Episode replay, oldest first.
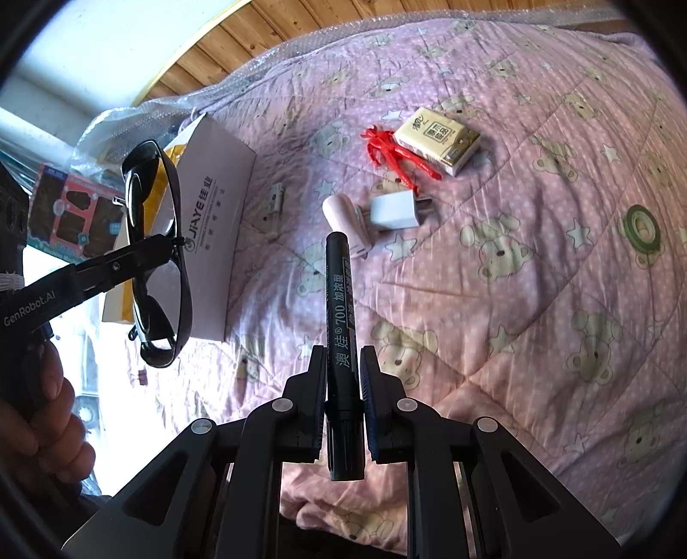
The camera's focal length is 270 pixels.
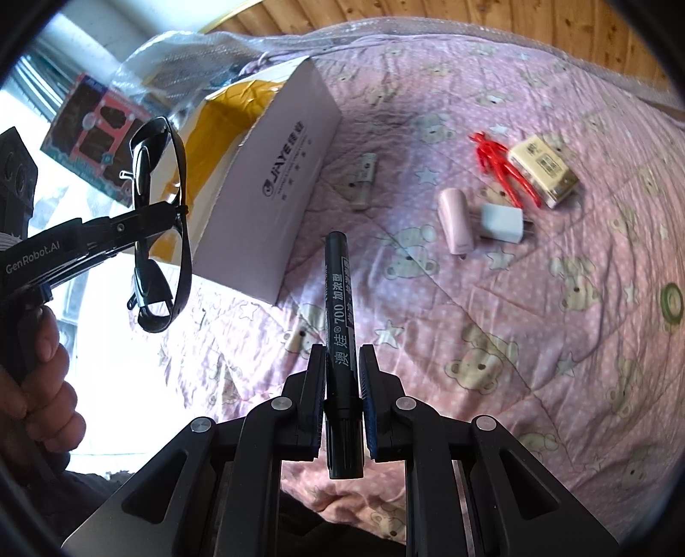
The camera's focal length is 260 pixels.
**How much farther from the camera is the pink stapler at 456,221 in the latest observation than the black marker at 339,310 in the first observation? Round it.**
9 cm

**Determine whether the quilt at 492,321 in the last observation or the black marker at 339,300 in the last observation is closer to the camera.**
the black marker

